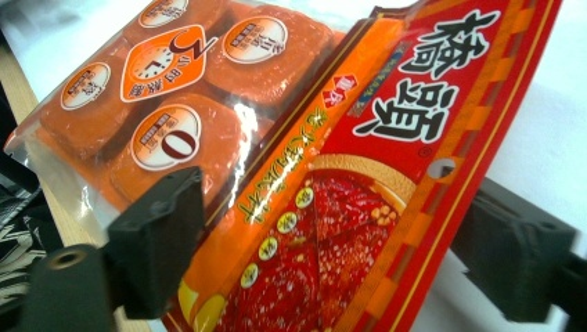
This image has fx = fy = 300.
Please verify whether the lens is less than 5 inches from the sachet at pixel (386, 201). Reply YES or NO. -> YES
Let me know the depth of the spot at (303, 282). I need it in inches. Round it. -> 4
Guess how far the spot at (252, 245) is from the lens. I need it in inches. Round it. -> 4
